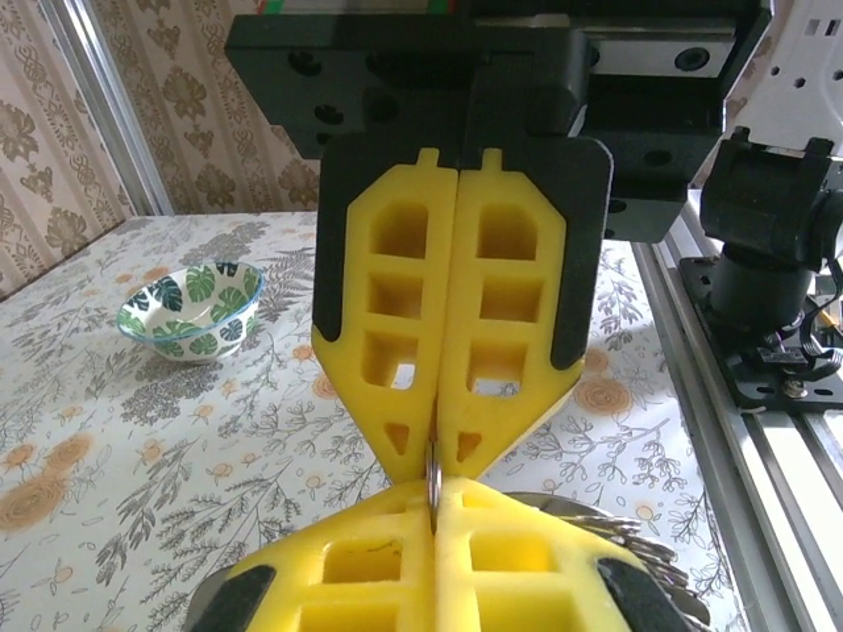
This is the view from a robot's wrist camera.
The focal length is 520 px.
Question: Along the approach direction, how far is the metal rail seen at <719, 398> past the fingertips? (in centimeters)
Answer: 22.6 cm

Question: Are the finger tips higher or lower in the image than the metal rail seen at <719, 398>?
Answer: lower

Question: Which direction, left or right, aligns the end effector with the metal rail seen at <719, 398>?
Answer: right

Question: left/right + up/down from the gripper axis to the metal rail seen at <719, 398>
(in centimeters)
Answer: right 20.2 cm and down 13.4 cm

